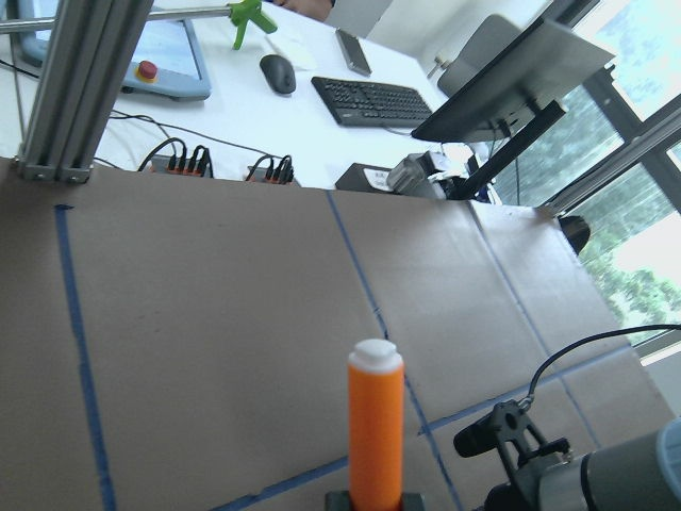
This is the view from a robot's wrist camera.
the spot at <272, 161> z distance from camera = 33 inches
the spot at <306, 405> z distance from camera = 23 inches
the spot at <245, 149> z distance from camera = 36 inches
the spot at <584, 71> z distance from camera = 45 inches
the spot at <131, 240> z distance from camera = 22 inches
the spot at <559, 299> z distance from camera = 44 inches
